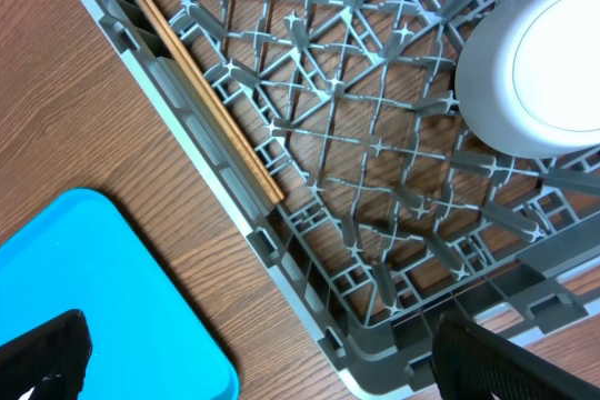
> Tell me whether the jaws would still fall short of the grey dish rack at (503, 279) once pushed 300 millimetres along their axis. Return a boolean.
false
> On which side, left or right, of the fingers is the grey dish rack?
right
